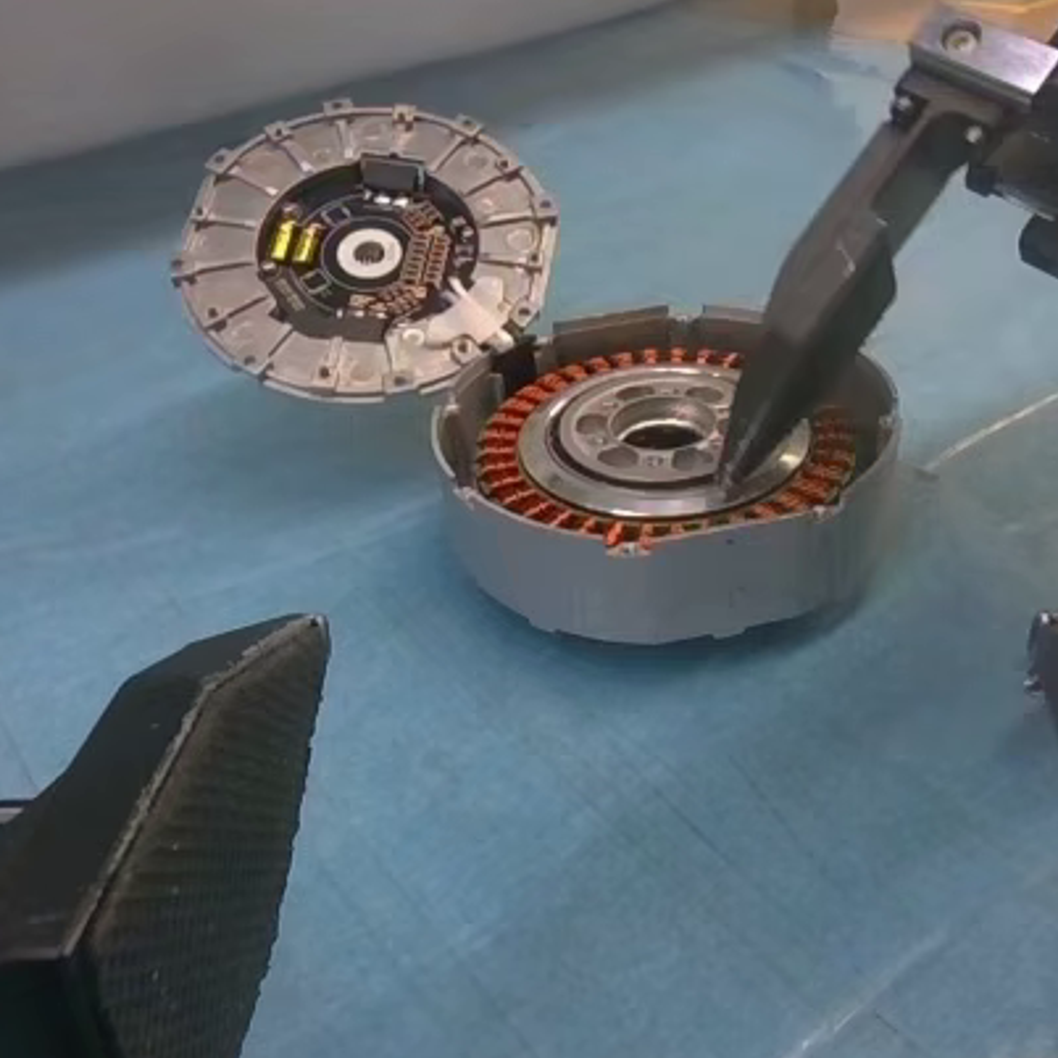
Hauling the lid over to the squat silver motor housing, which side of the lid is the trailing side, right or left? left
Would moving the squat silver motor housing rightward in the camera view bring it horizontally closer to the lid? no
